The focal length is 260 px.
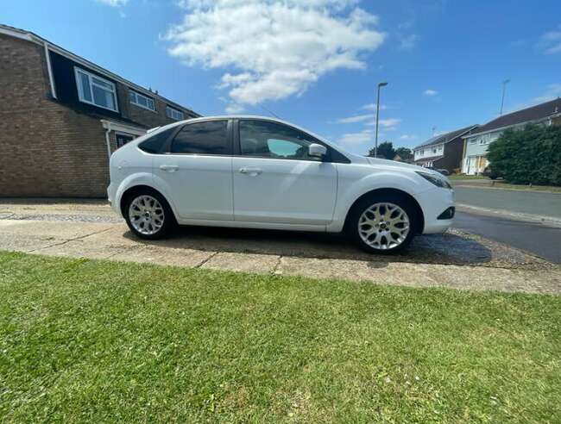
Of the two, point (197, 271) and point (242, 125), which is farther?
point (242, 125)

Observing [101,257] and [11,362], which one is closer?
[11,362]

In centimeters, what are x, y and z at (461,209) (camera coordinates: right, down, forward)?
(642, -8, 920)

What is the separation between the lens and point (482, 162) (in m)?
35.8

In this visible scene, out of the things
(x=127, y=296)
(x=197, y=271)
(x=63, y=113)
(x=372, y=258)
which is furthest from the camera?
(x=63, y=113)

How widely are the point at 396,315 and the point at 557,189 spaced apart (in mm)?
21467

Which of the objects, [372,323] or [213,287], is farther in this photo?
[213,287]

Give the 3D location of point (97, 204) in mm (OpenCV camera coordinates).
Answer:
(-5900, -236, 8336)

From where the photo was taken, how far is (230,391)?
1.36 m

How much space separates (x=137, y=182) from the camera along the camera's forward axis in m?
3.75

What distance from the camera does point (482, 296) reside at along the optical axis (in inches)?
93.2

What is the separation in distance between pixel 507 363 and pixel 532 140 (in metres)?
26.4

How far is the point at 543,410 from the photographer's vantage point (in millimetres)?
1281

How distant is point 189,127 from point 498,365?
407cm

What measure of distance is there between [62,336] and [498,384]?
106 inches

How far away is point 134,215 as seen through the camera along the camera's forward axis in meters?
3.92

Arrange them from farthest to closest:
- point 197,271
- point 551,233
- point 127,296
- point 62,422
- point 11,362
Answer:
point 551,233 > point 197,271 > point 127,296 > point 11,362 > point 62,422

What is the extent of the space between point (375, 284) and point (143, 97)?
18.5 m

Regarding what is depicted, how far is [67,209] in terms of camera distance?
23.8 ft

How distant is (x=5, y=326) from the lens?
1.84 m

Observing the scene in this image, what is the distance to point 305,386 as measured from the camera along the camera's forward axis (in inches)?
55.2

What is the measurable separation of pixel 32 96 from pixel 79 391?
499 inches

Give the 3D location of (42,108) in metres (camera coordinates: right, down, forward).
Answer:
(-8.78, -3.84, 9.57)
